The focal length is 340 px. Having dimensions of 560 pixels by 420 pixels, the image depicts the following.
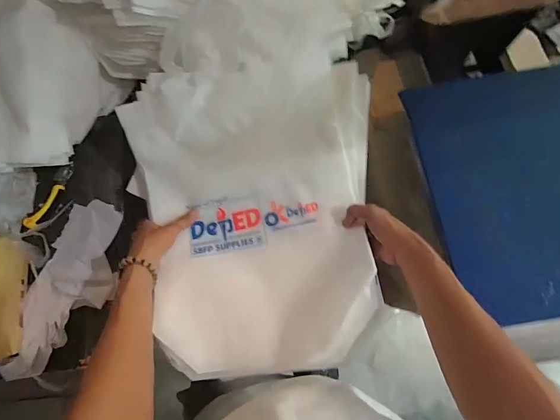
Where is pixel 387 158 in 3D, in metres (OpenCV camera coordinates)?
(0.193, -0.092, 0.627)

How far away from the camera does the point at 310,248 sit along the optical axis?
20.75 inches

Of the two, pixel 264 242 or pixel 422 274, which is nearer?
pixel 422 274

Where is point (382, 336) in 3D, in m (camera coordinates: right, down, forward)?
(0.362, 0.454, 1.245)

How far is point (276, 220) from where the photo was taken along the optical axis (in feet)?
1.838

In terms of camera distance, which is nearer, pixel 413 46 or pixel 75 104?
pixel 75 104

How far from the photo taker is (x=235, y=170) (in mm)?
556

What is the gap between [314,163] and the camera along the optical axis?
1.804 feet

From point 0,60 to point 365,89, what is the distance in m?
0.605

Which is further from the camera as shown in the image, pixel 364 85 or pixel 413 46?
pixel 413 46

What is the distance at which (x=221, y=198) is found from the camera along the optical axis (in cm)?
56.5

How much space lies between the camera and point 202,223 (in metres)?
0.566

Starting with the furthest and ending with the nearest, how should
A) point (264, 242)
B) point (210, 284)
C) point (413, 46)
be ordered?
point (413, 46) > point (264, 242) > point (210, 284)

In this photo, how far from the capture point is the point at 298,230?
554 mm

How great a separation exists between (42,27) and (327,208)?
1.887 ft

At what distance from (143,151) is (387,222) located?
0.393 metres

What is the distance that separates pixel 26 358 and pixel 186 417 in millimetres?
285

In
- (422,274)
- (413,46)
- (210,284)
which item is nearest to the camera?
(422,274)

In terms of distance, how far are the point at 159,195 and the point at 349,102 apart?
0.341 m

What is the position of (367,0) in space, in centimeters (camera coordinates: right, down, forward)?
(16.3, -39.5, 65.4)

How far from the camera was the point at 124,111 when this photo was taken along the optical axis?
510 mm

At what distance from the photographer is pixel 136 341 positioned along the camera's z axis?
1.295ft

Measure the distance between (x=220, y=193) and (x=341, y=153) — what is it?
0.208m
